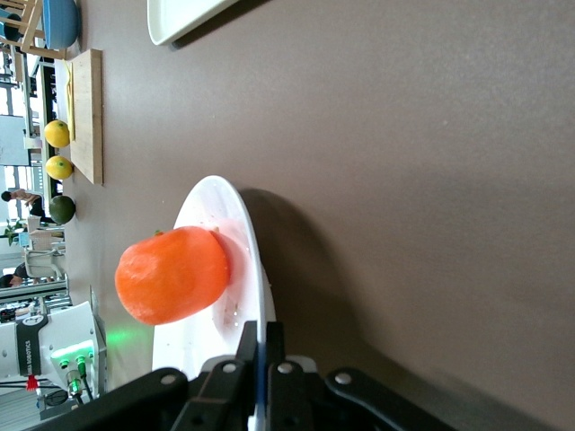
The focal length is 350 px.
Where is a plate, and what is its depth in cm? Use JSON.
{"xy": [202, 224], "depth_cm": 24.5}
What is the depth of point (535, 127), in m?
0.108
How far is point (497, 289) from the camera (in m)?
0.120
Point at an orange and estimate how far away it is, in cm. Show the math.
Position in the image: (172, 274)
Opposite edges: (119, 299), (225, 250)
Size in pixels = √((225 − 119)² + (299 − 250)²) = 117 px
Actual size ≈ 7.0 cm
Distance = focal length × actual size ÷ size in pixels = 350 × 7.0 ÷ 117 = 20.9 cm
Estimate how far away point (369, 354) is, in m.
0.167
